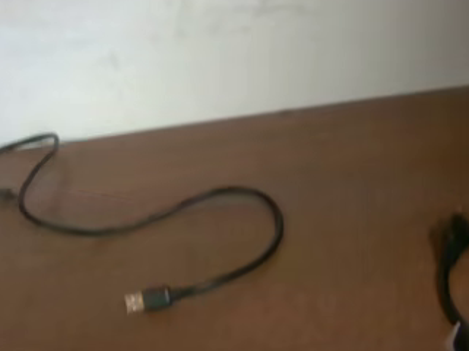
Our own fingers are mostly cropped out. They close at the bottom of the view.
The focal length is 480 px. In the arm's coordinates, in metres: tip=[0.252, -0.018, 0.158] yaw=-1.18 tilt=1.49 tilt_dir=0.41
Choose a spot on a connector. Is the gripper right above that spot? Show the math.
Connector: pixel (151, 300)
Going straight down, the gripper lands: below the picture
Gap right in the picture ≈ -0.077 m
Gap up in the picture ≈ 0.189 m
Picture right, in the arm's axes = (cos(yaw), sin(yaw)) = (cos(-1.18), sin(-1.18)) = (0.381, -0.925)
Picture up, in the arm's axes = (-sin(yaw), cos(yaw)) = (0.925, 0.381)
Move = gap right * picture right + gap up * picture up = -0.077 * (0.381, -0.925) + 0.189 * (0.925, 0.381) = (0.145, 0.143) m
New position = tip + move = (0.252, -0.018) + (0.145, 0.143) = (0.397, 0.125) m
Distance to move = sqrt(0.145^2 + 0.143^2) = 0.204 m
Lined up (within 0.02 m)? 0.204 >= 0.02, so no
